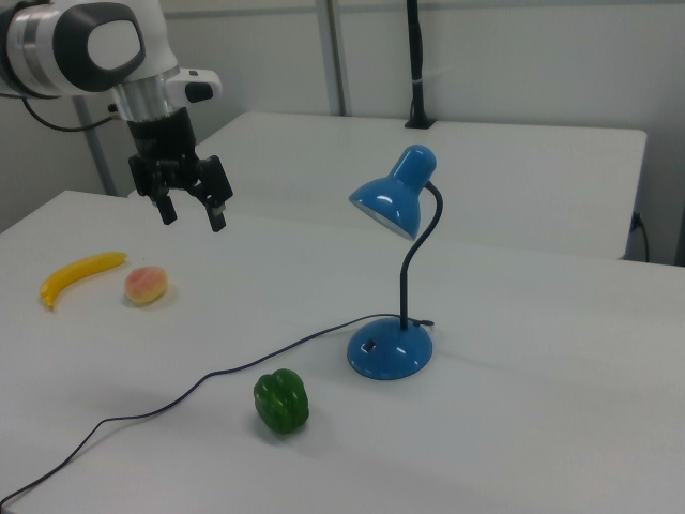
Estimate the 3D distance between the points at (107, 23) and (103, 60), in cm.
3.8
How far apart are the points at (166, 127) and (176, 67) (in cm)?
7.3
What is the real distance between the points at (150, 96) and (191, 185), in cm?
12.5
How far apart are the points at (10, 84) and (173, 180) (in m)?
0.22
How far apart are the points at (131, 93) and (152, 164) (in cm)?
12.0
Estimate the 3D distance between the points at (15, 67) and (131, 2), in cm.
14.2
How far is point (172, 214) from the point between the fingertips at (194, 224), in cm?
4.4
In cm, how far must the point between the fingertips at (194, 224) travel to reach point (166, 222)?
4.4
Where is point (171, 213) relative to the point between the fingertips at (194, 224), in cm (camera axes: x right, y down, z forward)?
-3.6, -1.6, 1.9
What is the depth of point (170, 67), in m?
0.78
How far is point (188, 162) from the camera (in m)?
0.83
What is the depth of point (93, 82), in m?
0.69
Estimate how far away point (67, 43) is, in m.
0.65
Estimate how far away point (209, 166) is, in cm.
81.9
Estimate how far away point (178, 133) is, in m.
0.81
